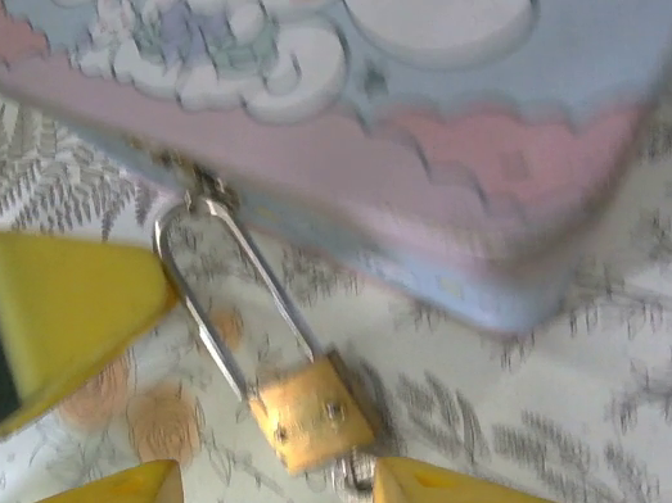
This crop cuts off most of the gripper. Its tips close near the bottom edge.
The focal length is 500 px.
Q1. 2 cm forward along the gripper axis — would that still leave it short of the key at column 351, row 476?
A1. yes

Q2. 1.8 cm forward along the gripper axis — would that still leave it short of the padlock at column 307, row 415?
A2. yes

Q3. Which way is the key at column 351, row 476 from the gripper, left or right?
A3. right

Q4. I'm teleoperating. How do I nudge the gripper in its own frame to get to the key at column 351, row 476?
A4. right 2.1 cm; down 3.4 cm; forward 3.5 cm

